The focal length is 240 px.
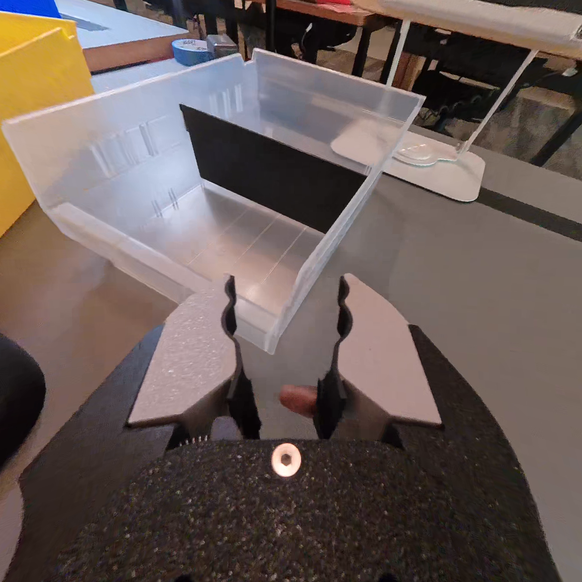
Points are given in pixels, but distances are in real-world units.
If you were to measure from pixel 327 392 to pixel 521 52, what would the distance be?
180.7 cm

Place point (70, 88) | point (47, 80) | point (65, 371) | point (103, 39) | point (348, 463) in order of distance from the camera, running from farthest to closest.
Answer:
point (103, 39) > point (70, 88) > point (47, 80) > point (65, 371) > point (348, 463)

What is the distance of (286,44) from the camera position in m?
1.622

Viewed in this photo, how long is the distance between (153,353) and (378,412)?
69 millimetres

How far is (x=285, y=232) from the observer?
0.880ft

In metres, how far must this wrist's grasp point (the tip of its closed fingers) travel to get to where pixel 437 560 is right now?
0.120

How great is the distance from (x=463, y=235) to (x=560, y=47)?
0.608 feet

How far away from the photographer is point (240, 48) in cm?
229.1

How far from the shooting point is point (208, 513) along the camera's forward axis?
43 mm

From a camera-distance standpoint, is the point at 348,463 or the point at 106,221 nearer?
the point at 348,463

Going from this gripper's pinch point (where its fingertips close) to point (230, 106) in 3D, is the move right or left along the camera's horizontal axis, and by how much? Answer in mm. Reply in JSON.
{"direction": "left", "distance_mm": 70}

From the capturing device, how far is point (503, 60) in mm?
1138

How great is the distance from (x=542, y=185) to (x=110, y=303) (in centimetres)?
60.2

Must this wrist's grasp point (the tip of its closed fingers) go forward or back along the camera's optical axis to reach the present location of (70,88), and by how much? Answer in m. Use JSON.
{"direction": "forward", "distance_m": 0.145}

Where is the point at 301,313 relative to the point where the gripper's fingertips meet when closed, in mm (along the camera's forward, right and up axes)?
(67, 11, -28)

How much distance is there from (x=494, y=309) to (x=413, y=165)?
0.819 ft

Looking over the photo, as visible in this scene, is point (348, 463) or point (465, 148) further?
point (465, 148)

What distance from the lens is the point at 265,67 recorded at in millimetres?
295

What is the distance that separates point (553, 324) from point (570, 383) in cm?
5.9

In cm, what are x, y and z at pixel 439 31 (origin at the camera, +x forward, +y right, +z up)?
(114.5, 69.6, 121.9)

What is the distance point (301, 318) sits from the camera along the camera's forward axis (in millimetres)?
209

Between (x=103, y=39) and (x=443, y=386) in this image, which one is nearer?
(x=443, y=386)

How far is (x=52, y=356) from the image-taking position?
0.172 meters

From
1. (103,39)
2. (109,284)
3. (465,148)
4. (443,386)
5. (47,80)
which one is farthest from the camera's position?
(103,39)

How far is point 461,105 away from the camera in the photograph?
1.200m

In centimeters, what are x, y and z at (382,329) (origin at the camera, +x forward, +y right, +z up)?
(8.9, 3.4, -1.4)

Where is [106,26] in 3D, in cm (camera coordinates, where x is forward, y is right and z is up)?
(52.9, -40.0, 57.4)
